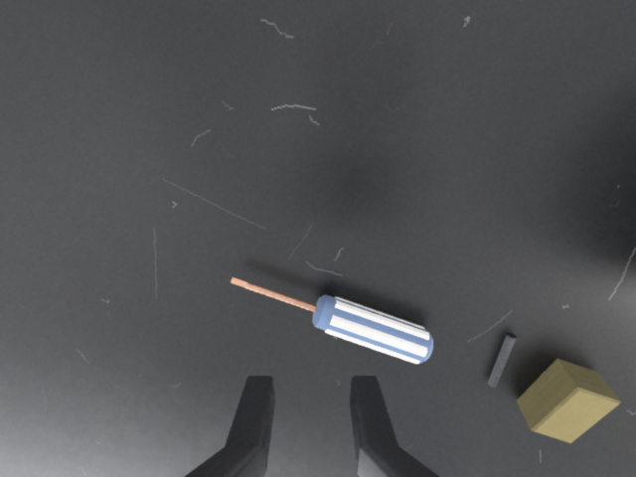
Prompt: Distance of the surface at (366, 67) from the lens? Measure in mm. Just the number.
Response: 150

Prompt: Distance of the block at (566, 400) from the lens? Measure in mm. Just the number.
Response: 196

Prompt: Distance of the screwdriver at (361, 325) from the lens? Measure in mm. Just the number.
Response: 195

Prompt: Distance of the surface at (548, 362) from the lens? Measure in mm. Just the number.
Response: 215

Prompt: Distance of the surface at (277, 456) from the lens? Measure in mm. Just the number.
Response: 306

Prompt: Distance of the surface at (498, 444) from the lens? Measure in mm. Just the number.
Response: 259

